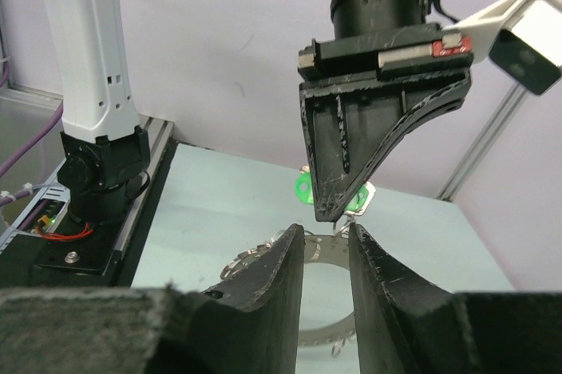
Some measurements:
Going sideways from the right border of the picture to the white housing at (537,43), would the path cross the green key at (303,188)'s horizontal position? no
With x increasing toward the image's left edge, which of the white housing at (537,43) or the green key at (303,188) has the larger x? the green key
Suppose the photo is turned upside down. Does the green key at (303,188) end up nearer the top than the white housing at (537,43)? yes
